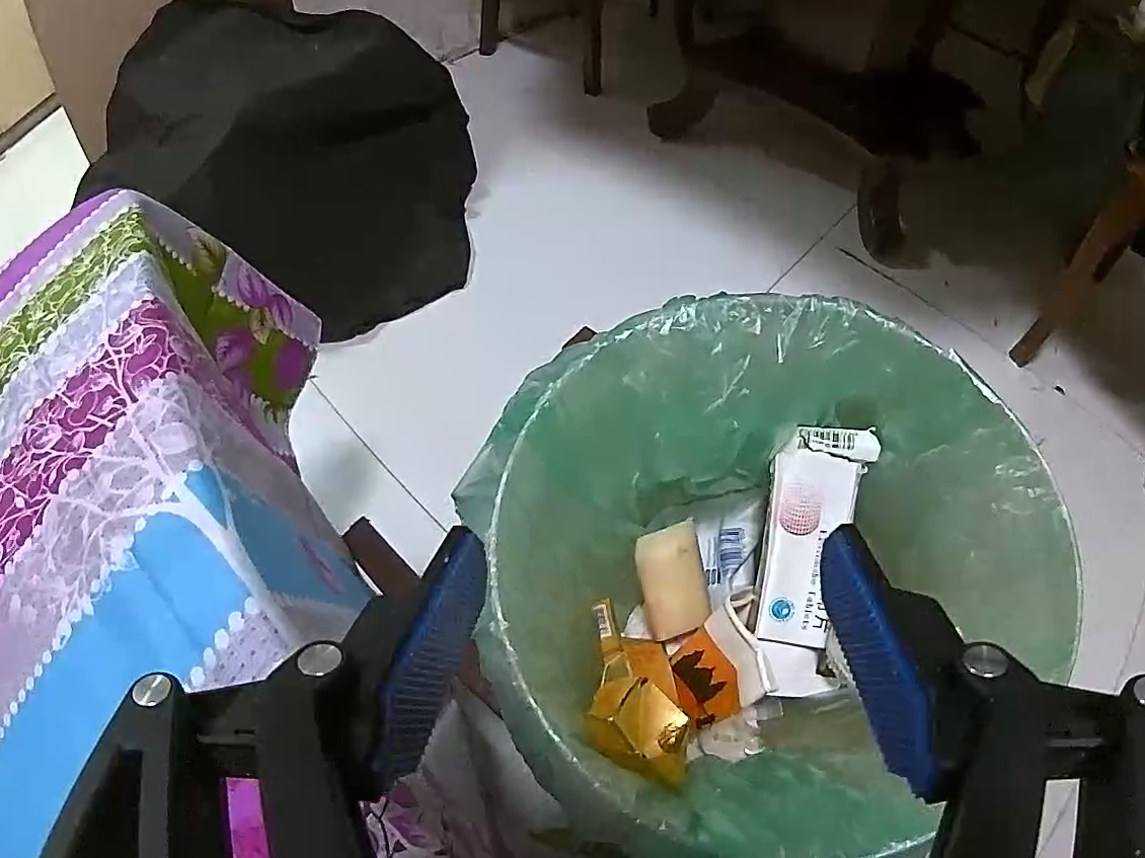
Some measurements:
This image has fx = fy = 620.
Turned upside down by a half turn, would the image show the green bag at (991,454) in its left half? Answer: Yes.
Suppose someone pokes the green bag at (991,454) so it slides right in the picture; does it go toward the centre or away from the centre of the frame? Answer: Away from the centre.
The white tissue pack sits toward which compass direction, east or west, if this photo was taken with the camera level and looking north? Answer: East.
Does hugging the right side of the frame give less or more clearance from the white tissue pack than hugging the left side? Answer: Less.
